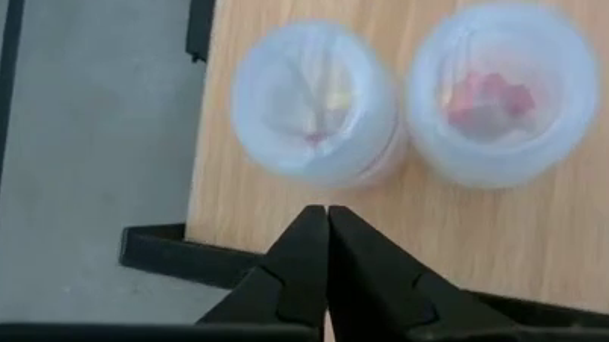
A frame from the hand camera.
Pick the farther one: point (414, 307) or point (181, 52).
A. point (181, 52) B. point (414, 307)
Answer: A
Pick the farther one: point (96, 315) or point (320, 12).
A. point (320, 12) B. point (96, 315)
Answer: B
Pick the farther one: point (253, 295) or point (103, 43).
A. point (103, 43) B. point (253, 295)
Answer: A
